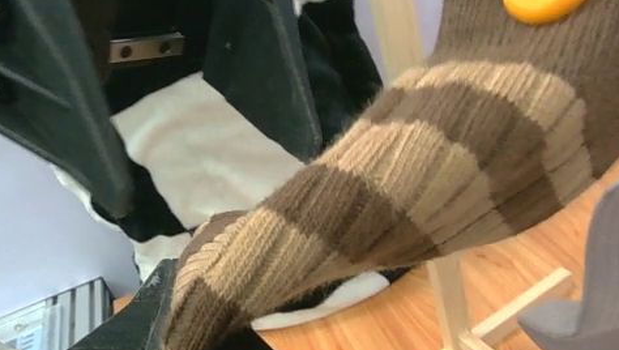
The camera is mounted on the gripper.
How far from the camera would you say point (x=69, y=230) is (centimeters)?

It's roughly 73.6 cm from the lens.

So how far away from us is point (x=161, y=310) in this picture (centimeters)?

Around 9.7 cm.

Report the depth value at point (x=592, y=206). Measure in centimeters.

Approximately 68.5 cm.

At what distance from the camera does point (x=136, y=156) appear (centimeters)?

It's about 50.3 cm away.

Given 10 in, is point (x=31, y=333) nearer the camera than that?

no

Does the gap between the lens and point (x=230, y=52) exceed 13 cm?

yes

